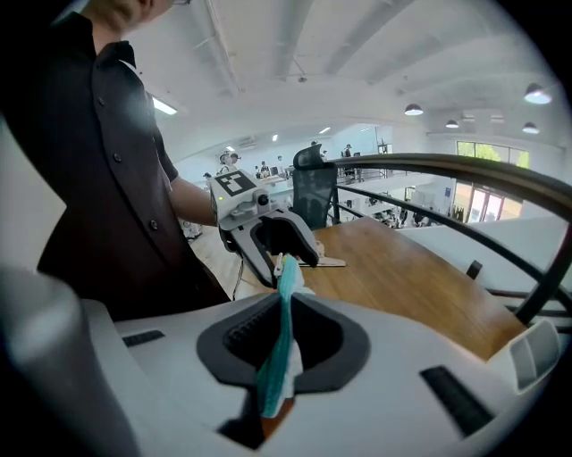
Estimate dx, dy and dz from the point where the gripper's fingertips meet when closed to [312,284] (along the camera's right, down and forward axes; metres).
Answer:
(0.080, 0.106, 0.232)

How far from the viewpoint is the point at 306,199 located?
1120 mm

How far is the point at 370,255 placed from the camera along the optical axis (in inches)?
14.80

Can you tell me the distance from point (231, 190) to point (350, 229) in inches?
19.96

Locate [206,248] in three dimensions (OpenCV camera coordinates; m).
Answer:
(-1.517, 0.462, 2.386)

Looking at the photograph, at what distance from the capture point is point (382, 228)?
48.5 centimetres

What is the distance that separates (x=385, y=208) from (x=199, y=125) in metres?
6.708

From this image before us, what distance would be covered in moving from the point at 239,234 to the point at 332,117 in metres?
5.375

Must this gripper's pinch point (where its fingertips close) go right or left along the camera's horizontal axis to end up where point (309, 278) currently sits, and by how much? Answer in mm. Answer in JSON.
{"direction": "right", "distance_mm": 77}

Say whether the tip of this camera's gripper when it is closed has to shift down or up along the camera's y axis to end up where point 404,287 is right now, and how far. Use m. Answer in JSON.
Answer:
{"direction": "down", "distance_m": 0.098}

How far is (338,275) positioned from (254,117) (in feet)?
15.707

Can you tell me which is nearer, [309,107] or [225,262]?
[225,262]

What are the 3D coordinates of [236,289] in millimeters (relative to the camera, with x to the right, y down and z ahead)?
(-145, 193, 366)

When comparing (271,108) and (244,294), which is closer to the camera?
(244,294)

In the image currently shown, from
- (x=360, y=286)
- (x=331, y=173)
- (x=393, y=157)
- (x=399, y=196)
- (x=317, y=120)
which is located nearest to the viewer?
(x=360, y=286)

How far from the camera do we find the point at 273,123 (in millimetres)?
3796

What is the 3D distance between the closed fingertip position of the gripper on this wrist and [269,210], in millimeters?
138

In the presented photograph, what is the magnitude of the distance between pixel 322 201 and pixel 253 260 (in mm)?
893

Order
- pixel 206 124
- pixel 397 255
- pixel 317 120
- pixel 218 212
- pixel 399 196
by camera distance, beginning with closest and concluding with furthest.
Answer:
pixel 218 212
pixel 397 255
pixel 206 124
pixel 317 120
pixel 399 196

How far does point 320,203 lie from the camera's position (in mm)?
979

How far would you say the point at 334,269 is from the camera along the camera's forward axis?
1.210 ft

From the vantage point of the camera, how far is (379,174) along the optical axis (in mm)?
4681

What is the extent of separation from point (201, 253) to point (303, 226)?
262.5cm

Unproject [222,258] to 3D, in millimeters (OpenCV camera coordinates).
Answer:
(-992, 530, 1980)

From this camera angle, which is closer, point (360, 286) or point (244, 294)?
point (360, 286)

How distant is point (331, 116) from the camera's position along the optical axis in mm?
3701

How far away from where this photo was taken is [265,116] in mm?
3521
